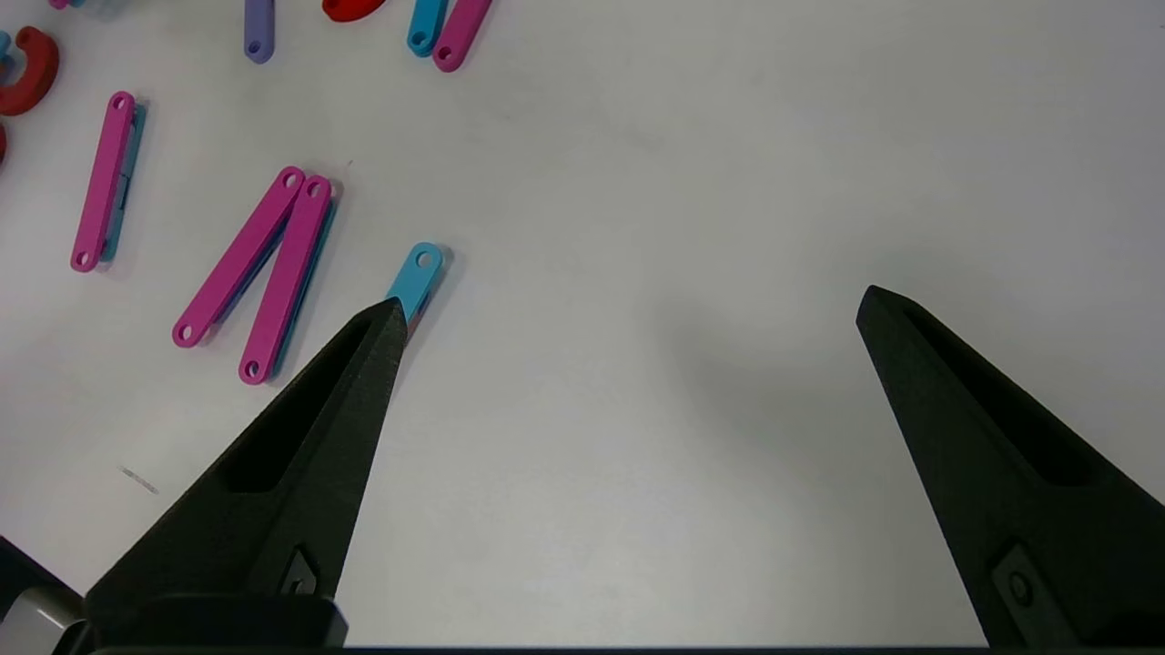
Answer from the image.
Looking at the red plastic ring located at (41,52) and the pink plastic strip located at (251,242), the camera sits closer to the pink plastic strip.
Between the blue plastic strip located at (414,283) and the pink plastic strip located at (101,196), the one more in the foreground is the blue plastic strip.
